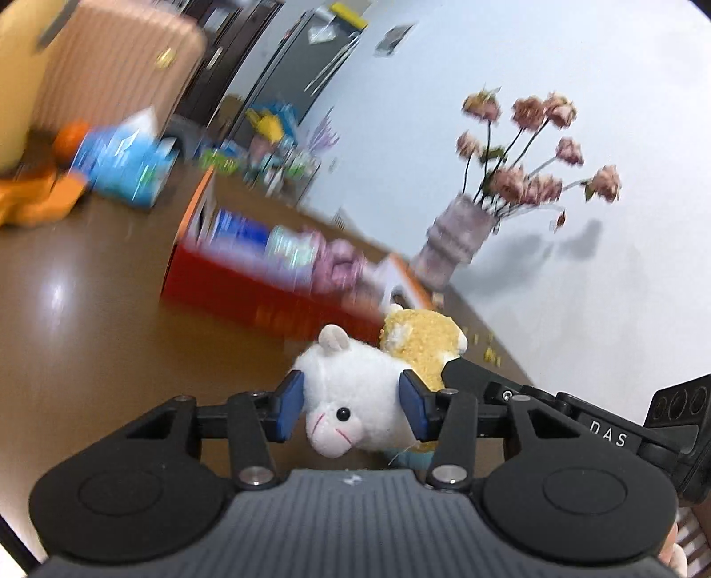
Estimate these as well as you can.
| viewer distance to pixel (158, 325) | 24 cm. |
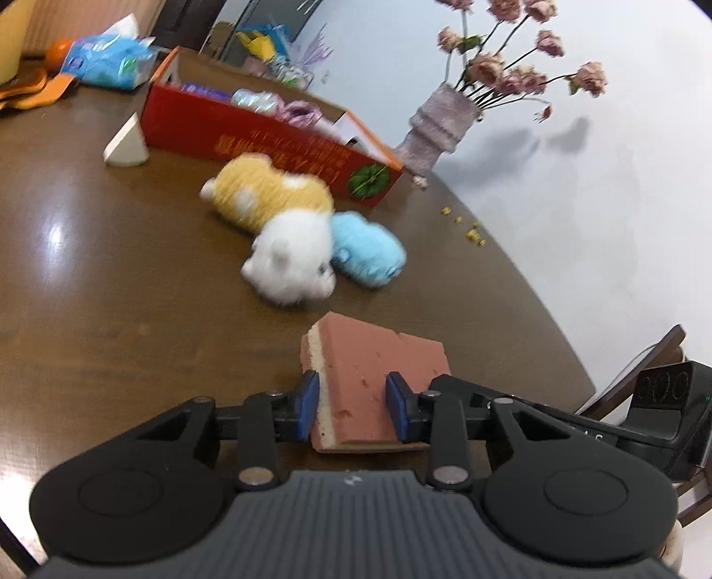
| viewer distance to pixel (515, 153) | 76 cm. |
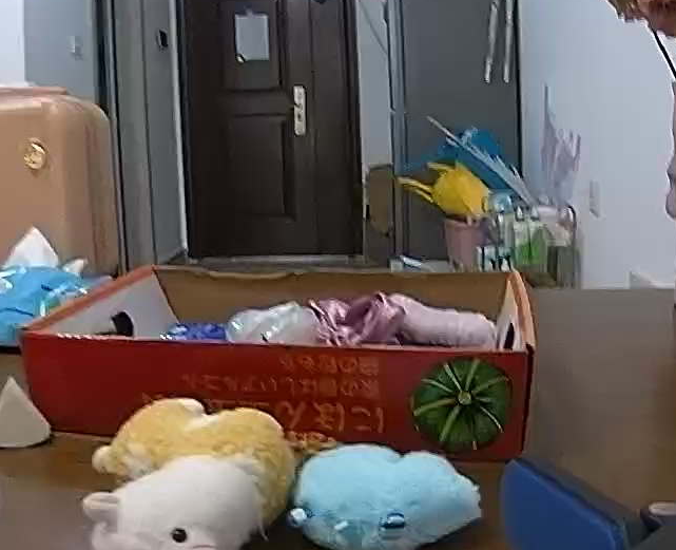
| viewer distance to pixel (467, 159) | 293 cm. |
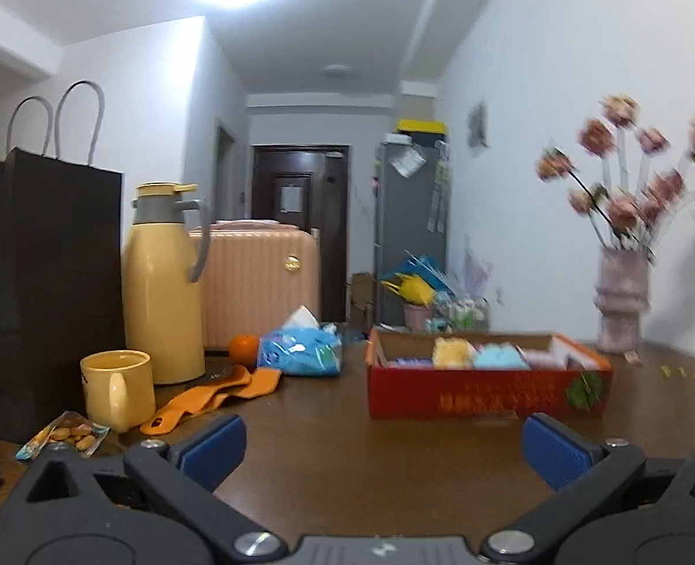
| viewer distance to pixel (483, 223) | 252 cm. |
